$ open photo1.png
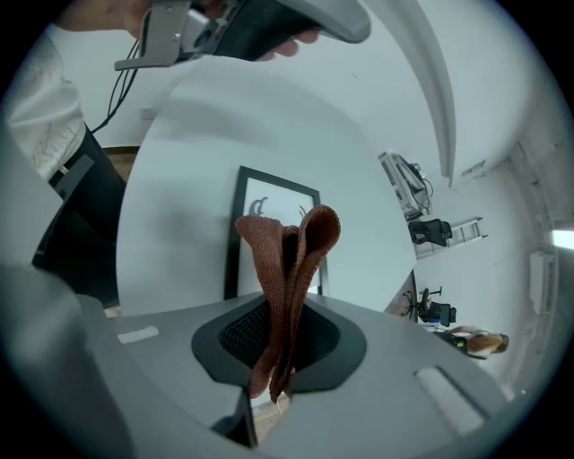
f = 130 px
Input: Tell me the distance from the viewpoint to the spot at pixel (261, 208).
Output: Approx. 18.2 centimetres
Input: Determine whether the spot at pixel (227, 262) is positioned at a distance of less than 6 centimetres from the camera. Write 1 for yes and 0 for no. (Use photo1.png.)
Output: 0
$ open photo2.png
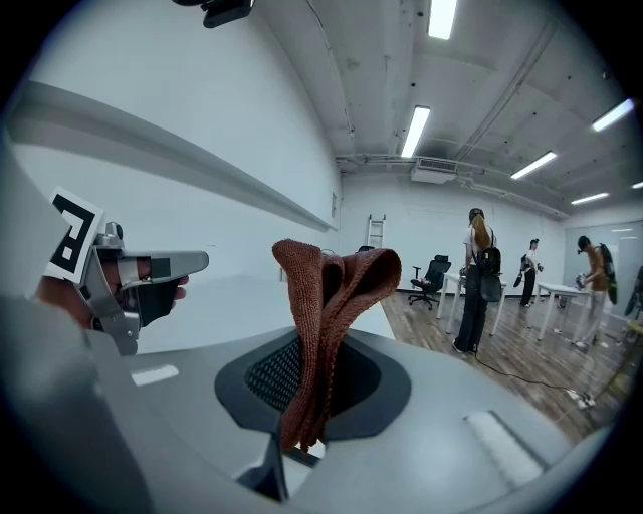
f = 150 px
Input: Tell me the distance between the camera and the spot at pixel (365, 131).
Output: Approx. 230.2 centimetres
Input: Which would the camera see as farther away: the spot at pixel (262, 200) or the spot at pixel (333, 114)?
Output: The spot at pixel (333, 114)
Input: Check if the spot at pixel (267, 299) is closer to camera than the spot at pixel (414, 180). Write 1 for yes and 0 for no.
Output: 1
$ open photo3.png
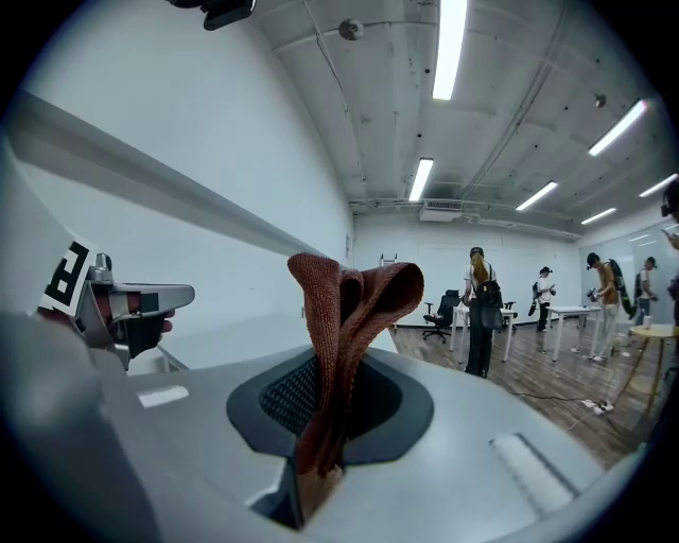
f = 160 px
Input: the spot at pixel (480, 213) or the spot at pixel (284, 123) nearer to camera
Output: The spot at pixel (284, 123)
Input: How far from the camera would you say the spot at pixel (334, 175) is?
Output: Approx. 260.0 centimetres
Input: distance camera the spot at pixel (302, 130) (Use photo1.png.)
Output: Approx. 33.1 centimetres
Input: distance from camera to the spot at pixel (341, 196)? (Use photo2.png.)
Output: Approx. 363.8 centimetres
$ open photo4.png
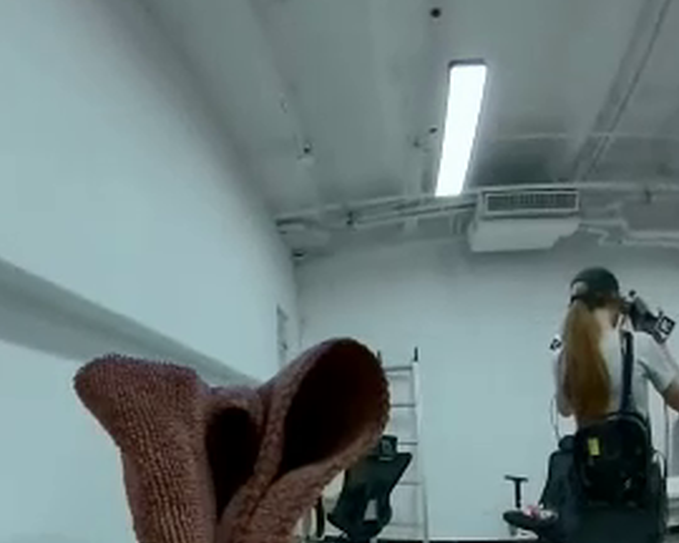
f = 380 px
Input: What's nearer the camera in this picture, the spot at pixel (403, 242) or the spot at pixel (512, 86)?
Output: The spot at pixel (512, 86)
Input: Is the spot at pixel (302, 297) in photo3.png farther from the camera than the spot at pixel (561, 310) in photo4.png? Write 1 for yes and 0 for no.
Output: 0
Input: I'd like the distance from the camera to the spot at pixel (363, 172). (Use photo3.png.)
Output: Approx. 285.4 centimetres
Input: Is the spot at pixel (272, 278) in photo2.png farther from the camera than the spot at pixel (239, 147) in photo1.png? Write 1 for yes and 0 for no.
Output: 1
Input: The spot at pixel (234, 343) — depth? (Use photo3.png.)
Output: Approx. 62.8 centimetres
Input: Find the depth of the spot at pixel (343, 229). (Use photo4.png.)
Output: Approx. 390.2 centimetres
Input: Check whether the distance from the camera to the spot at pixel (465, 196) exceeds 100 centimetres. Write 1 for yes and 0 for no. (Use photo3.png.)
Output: 1
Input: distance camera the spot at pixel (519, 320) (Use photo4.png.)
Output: Approx. 365.4 centimetres
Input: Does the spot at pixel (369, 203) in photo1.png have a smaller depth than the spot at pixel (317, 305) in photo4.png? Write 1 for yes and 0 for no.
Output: 1
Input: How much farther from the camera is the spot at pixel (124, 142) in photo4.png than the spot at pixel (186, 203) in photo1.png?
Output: 120.0 centimetres
